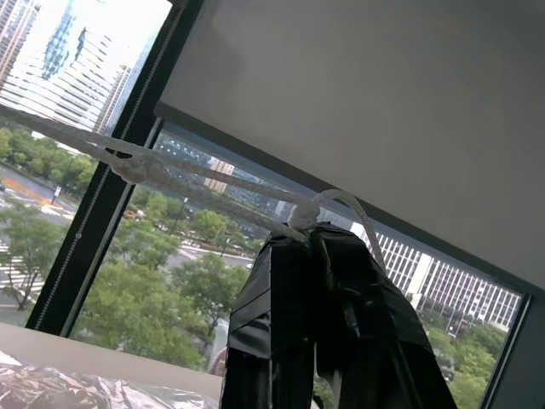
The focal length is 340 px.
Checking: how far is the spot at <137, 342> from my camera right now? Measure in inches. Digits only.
33.5
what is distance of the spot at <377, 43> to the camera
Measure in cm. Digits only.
87.4
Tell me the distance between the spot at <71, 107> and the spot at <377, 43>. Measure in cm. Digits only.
77.4
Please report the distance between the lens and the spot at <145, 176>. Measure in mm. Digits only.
88
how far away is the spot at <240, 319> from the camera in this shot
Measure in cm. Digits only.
6.5
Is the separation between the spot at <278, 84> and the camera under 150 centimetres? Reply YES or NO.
YES
